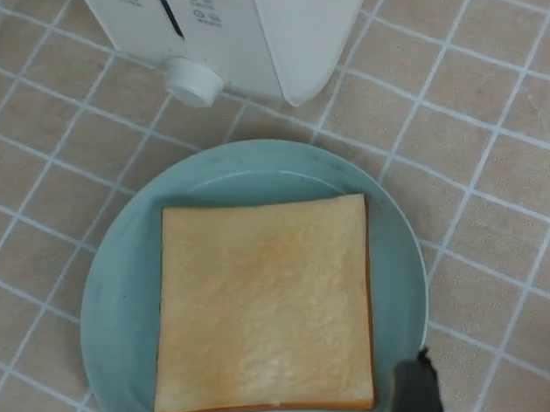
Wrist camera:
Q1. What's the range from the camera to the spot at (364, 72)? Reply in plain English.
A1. I'd say 481 mm.

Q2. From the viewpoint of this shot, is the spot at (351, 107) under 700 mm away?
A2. Yes.

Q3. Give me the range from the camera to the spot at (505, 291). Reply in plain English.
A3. Approximately 418 mm.

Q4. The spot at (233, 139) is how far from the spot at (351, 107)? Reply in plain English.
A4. Roughly 74 mm.

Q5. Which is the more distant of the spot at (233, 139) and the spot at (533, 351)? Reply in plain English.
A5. The spot at (233, 139) is further away.

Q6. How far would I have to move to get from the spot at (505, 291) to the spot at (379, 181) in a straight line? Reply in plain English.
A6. They're about 94 mm apart.

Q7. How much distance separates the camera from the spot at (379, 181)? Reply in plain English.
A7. Looks like 453 mm.

